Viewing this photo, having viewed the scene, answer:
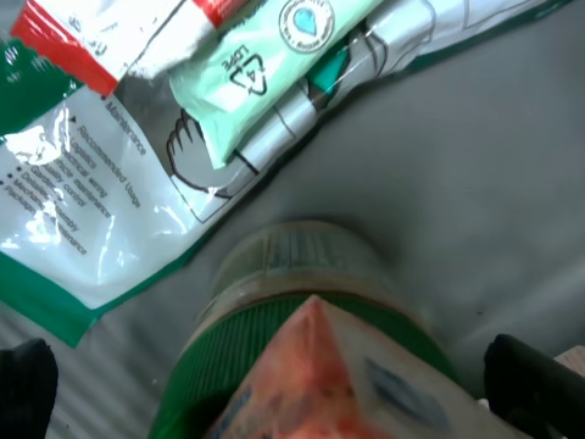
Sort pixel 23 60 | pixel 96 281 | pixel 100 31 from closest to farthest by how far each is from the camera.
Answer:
pixel 100 31 → pixel 23 60 → pixel 96 281

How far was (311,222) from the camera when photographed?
0.130 m

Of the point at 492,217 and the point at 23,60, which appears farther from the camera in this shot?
the point at 492,217

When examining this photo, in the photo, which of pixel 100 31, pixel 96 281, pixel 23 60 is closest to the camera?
pixel 100 31

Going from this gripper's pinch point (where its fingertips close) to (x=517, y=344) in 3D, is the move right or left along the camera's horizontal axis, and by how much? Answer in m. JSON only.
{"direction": "right", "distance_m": 0.051}

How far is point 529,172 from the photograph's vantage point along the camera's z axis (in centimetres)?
13.3

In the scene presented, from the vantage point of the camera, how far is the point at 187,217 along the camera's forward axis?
4.83 inches

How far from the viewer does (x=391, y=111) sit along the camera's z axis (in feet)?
0.410

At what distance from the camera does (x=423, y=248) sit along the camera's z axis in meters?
0.139

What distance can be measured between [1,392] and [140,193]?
0.217 feet

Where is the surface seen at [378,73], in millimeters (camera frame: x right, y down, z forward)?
(23, -40, 109)

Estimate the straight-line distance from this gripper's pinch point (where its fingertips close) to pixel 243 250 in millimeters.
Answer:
38

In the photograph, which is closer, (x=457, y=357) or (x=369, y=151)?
(x=369, y=151)

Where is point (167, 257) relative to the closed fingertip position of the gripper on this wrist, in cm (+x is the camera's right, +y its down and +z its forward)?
(-3.7, -2.1, 3.3)

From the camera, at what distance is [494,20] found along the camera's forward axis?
4.33 inches

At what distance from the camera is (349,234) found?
0.132m

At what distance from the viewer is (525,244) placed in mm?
139

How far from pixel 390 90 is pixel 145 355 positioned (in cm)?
12.7

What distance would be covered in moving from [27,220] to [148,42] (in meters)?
0.072

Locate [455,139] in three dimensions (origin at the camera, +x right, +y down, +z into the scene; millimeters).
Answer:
(52, -26, 129)

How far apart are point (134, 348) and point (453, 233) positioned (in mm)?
123

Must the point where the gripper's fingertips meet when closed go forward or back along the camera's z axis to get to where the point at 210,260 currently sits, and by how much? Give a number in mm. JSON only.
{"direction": "forward", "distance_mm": 43}

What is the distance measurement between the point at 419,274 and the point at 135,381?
114 millimetres

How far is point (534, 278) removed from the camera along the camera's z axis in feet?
0.463

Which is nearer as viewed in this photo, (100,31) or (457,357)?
(100,31)

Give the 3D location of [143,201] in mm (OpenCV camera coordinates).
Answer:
(-47, -6, 122)
